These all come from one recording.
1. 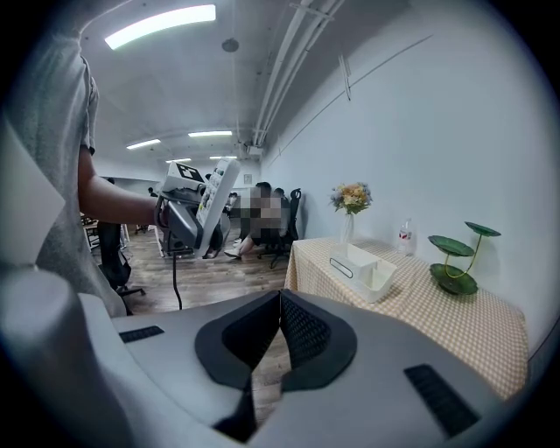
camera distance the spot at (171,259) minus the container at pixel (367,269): 65 inches
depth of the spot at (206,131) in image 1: 120 inches
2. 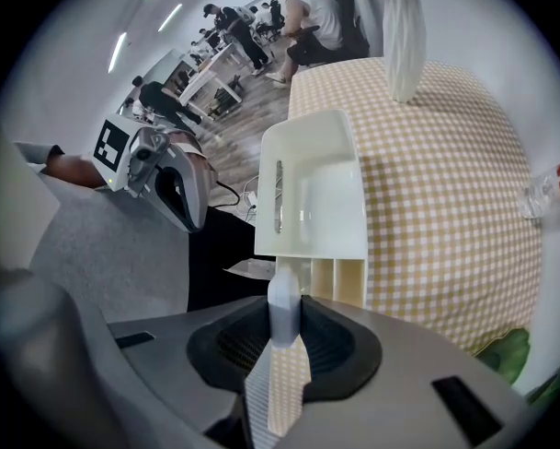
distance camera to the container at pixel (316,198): 9 inches
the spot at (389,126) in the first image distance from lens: 25 inches
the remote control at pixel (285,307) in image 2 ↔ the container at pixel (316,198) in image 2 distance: 8 inches
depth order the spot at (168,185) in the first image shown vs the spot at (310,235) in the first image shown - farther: the spot at (310,235) in the first image shown
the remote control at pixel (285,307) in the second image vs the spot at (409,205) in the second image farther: the spot at (409,205) in the second image
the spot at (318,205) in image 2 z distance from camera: 9 inches
